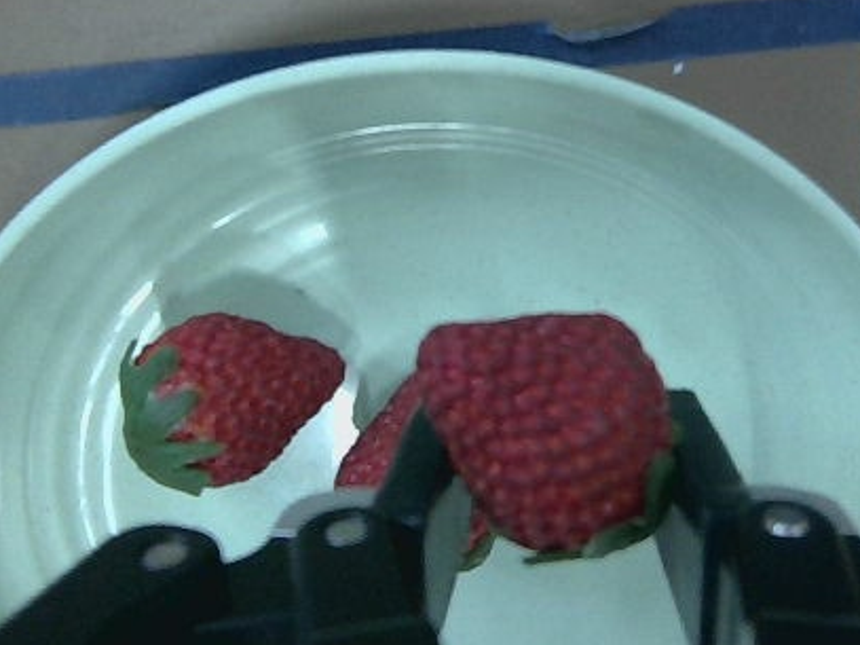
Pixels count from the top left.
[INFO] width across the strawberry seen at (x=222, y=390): 3.8 cm.
